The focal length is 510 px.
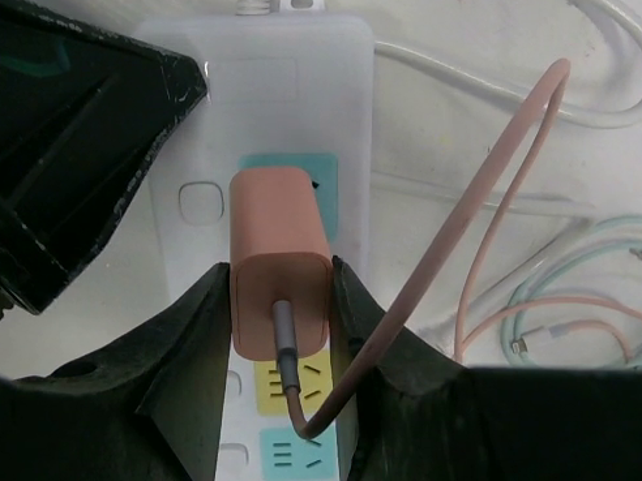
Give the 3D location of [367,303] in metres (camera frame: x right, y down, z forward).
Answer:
(0.010, 0.014, 0.116)

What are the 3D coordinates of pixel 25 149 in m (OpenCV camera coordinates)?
(-0.064, -0.020, 0.106)

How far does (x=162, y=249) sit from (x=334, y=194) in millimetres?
64

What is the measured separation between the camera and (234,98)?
0.16 m

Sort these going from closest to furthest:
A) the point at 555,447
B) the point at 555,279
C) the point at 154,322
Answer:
the point at 555,447 → the point at 154,322 → the point at 555,279

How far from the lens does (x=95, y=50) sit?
0.12 metres

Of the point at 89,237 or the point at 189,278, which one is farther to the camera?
the point at 189,278

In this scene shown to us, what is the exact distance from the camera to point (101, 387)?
0.03 metres

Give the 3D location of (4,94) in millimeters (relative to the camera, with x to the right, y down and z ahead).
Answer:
(-66, -30, 101)

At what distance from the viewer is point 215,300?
0.12 m

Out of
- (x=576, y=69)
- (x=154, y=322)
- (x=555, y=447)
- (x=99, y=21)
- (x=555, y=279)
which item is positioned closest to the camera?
(x=555, y=447)

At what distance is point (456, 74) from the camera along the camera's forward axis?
20.5 cm

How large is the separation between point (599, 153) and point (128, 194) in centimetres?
20.7

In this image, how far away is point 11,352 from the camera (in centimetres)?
22.5

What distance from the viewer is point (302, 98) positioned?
16.1 centimetres

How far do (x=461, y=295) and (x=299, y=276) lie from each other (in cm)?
14.1

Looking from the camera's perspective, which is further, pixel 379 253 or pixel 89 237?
pixel 379 253

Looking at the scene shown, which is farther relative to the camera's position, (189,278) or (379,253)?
(379,253)

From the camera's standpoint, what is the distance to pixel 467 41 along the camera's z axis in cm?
20.0

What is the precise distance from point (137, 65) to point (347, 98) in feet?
0.22

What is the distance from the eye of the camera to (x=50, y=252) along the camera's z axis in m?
0.11

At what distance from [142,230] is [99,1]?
0.09 metres

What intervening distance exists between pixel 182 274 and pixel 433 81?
124mm
